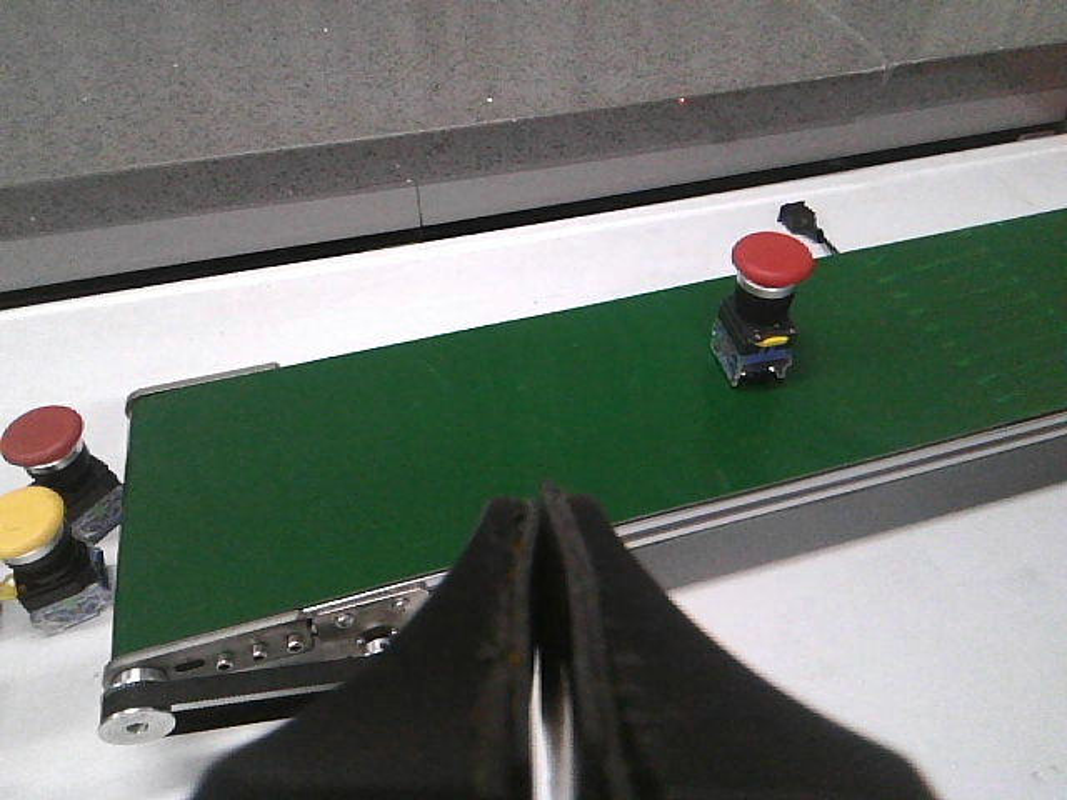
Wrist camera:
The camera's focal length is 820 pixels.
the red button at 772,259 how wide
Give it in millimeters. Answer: 37 millimeters
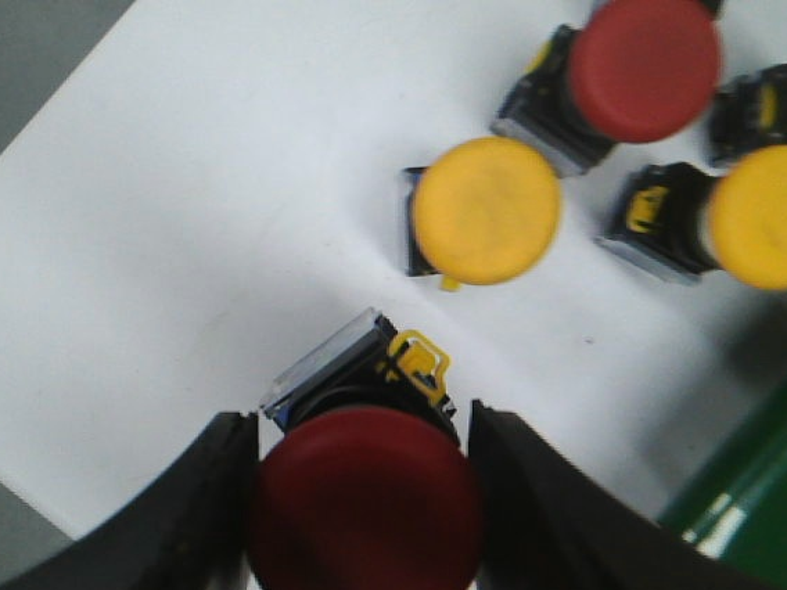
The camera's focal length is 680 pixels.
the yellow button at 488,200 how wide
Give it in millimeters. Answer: 37 millimeters
